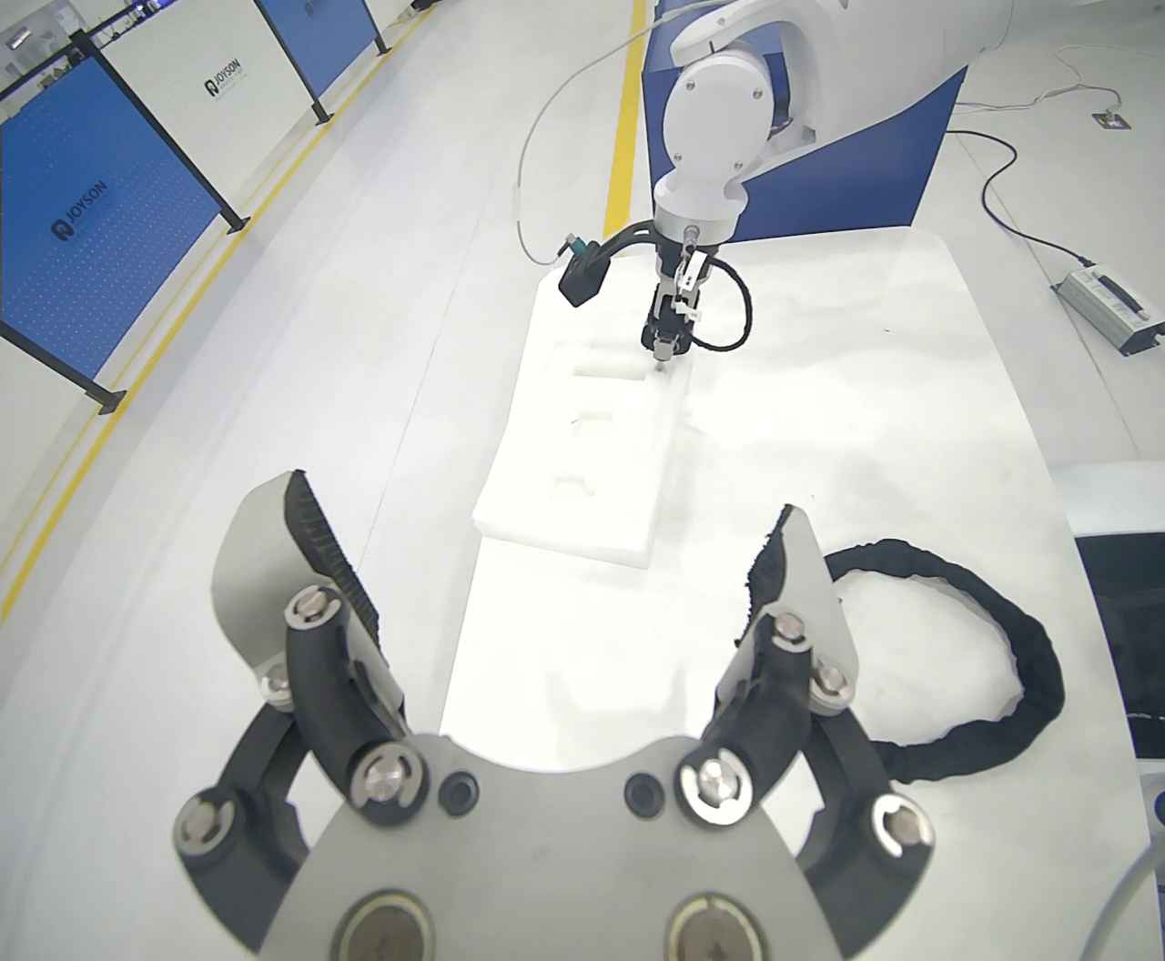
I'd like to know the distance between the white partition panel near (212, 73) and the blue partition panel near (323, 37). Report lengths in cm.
132.2 cm.
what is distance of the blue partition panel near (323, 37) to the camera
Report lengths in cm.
333.2 cm.
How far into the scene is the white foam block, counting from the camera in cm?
50.3 cm.
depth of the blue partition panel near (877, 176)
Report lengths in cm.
60.2 cm.
